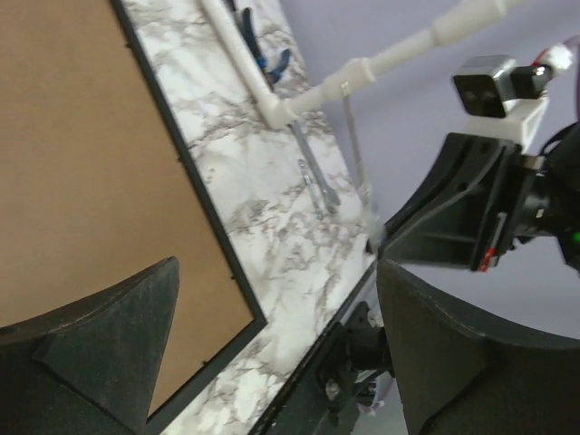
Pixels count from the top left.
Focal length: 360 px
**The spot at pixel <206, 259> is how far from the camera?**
38.5 centimetres

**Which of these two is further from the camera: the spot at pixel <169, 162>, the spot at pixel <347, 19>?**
the spot at pixel <347, 19>

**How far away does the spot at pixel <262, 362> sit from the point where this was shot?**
41.6 centimetres

